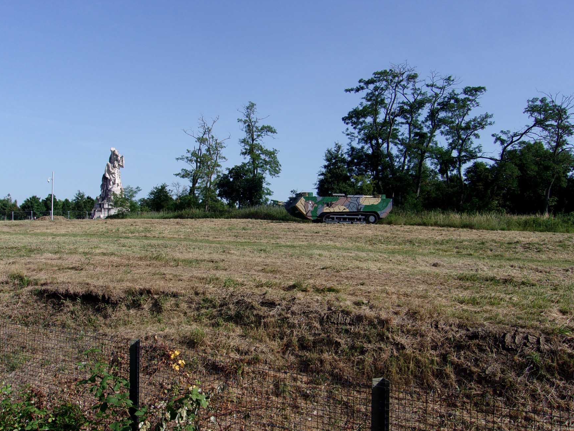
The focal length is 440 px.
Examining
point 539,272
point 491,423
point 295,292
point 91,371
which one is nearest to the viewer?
point 91,371

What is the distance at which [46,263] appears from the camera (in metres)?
10.7

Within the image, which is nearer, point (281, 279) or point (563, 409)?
point (563, 409)

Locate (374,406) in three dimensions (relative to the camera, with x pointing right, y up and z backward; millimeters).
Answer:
(554, -1216, -2828)

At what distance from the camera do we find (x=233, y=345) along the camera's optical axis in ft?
20.3

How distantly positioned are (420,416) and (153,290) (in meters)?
5.26

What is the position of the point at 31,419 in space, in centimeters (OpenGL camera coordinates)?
(-235, -188, -396)

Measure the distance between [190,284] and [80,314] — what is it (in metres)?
2.04

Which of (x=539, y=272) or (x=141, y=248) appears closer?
(x=539, y=272)

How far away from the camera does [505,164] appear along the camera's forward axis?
114ft

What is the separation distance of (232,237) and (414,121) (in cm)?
2632

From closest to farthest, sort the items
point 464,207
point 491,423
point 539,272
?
point 491,423 → point 539,272 → point 464,207

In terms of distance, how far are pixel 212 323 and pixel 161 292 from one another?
1.54 meters

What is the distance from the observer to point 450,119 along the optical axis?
1499 inches

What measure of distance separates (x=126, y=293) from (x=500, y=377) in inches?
245

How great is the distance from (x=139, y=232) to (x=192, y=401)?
19283 millimetres

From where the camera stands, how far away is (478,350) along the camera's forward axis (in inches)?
213

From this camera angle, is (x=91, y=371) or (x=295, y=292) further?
(x=295, y=292)

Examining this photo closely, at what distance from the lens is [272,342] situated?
20.4 ft

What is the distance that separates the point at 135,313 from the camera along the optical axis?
763 centimetres

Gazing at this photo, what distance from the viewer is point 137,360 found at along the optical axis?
3.56m

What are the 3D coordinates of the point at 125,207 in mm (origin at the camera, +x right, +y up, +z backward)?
(-14631, 739, -39246)

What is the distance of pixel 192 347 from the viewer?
6.34 meters
